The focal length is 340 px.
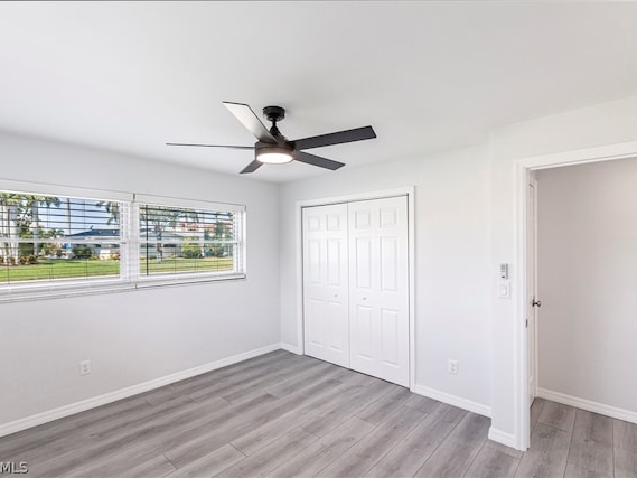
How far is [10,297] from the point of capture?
259 centimetres

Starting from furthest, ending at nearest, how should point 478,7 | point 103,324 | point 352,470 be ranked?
1. point 103,324
2. point 352,470
3. point 478,7

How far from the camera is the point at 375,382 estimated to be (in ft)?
12.0

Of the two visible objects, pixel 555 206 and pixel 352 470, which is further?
pixel 555 206

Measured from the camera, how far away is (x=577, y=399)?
10.3ft

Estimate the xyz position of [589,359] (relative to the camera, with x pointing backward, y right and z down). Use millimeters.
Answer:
(-3097, 2413, 1079)

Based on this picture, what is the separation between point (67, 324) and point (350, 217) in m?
2.96

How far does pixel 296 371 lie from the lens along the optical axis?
3.92 meters

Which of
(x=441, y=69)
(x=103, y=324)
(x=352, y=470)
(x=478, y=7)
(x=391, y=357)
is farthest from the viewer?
(x=391, y=357)

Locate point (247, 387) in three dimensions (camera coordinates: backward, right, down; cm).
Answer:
(-345, -73, 154)

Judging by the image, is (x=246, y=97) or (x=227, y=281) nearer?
(x=246, y=97)

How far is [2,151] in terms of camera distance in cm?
256

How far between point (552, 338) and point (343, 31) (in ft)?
11.0

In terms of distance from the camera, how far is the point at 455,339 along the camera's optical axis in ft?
10.4

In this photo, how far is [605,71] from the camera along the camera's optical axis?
5.89ft

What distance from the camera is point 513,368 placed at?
8.25ft

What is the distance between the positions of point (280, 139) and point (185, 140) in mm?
1170

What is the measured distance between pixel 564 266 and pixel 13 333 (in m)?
4.78

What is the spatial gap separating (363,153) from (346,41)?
1.82m

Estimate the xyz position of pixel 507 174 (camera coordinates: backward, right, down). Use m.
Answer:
(-2.54, 1.39, -0.48)

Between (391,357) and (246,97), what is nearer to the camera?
(246,97)

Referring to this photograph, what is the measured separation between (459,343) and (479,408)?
56 centimetres

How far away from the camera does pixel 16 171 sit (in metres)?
2.62
